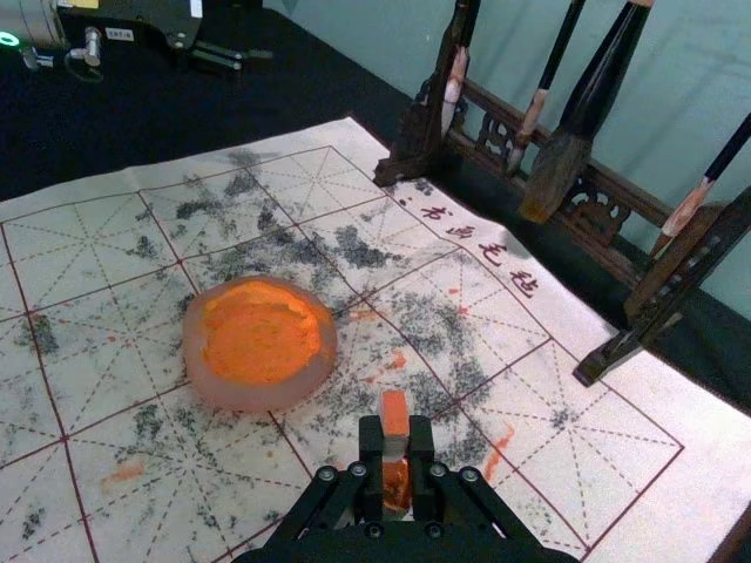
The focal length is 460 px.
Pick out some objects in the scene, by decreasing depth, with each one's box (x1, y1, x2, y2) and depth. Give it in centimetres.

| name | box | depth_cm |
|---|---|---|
| calligraphy brush | [441, 0, 481, 138] | 37.3 |
| calligraphy brush | [506, 0, 586, 176] | 33.3 |
| dark wooden brush rack | [374, 0, 751, 386] | 31.8 |
| calligraphy brush | [519, 0, 654, 223] | 29.6 |
| round dish with orange paint | [183, 276, 337, 412] | 28.5 |
| calligraphy brush | [650, 113, 751, 258] | 25.5 |
| white calligraphy mat | [0, 120, 751, 563] | 24.0 |

